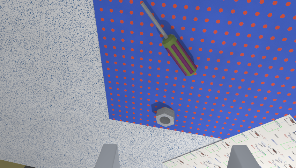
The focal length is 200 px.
true distance the screwdriver at column 174, row 48 to the point at column 222, row 84 - 105 mm
the nut at column 164, row 120 camera depth - 391 mm
the screwdriver at column 174, row 48 z-depth - 276 mm
the point at column 222, row 84 depth value - 323 mm
